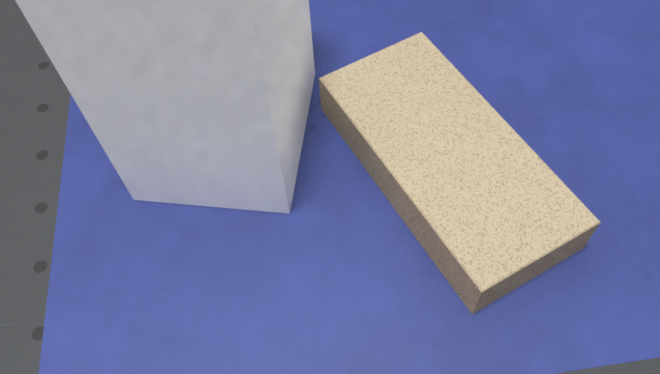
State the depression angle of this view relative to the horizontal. about 57°
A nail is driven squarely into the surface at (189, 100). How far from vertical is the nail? about 90°
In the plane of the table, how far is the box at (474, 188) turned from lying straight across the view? about 60°
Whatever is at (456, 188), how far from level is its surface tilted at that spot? about 0°
